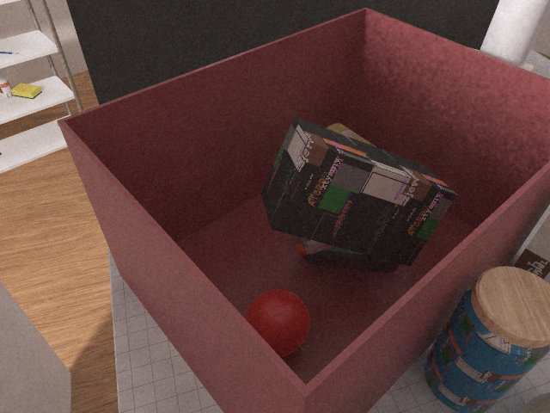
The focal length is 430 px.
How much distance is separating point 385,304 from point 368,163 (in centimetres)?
18.9

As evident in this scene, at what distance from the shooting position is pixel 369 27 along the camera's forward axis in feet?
1.811

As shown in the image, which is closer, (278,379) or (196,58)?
(278,379)

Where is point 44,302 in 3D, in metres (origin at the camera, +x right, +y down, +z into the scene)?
(-0.835, 0.347, 1.540)

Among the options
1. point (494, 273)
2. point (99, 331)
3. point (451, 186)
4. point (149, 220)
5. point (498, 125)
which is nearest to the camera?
point (149, 220)

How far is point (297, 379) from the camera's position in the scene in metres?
0.208

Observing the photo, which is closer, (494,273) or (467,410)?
(494,273)

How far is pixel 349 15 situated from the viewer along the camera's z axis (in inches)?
20.81

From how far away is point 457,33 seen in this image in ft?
3.392

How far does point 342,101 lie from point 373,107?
4.6 centimetres

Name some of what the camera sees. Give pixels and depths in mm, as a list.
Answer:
- box (353,194): 396 mm
- jar (490,340): 323 mm

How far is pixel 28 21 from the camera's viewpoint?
7.765 ft

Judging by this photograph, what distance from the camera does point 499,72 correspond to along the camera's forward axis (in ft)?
1.490

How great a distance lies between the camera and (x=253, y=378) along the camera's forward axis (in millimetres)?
259

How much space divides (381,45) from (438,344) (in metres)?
0.372

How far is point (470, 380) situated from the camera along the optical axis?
364 mm

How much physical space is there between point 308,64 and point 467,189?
0.854 ft

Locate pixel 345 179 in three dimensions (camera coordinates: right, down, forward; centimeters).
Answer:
(6.4, -2.5, 38.7)
